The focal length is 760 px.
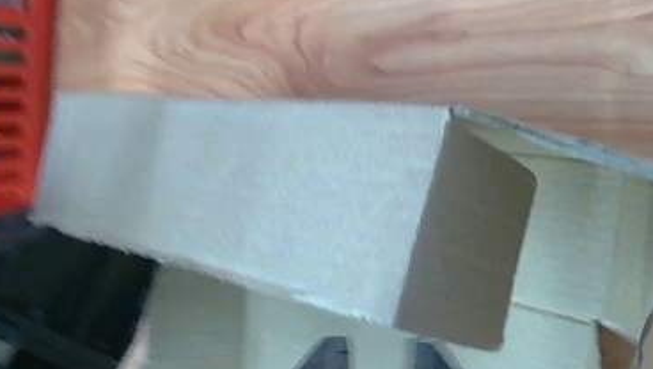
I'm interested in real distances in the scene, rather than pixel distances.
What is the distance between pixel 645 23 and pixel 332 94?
13.1cm

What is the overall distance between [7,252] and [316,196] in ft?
0.427

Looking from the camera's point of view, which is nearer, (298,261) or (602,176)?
(298,261)

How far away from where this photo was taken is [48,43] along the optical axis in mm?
490

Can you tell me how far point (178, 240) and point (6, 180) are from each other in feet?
1.008

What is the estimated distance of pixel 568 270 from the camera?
0.237 metres

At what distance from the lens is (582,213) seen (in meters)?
0.234

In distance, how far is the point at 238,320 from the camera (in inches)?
14.27

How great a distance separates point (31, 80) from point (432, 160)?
38.5 centimetres

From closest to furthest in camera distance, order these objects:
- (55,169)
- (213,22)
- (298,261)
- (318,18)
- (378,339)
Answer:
(298,261) < (55,169) < (378,339) < (318,18) < (213,22)

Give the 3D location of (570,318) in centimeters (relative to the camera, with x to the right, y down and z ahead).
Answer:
(7.8, 4.3, 23.6)

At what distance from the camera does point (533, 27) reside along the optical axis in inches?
9.78

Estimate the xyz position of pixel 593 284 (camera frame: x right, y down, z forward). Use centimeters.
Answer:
(8.4, 3.1, 23.1)

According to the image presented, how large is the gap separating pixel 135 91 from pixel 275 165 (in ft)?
0.829

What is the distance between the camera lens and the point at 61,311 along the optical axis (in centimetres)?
27.9

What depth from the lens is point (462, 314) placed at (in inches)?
6.60

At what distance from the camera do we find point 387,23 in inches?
11.58

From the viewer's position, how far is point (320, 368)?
121mm

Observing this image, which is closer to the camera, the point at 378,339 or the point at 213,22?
the point at 378,339

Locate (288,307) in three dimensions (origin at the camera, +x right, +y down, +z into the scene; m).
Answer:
(-0.016, 0.055, 0.336)

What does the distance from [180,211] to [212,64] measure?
0.554 feet

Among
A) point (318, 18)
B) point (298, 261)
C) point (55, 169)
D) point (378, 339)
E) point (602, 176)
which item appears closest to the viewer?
point (298, 261)

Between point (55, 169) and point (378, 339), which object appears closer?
point (55, 169)
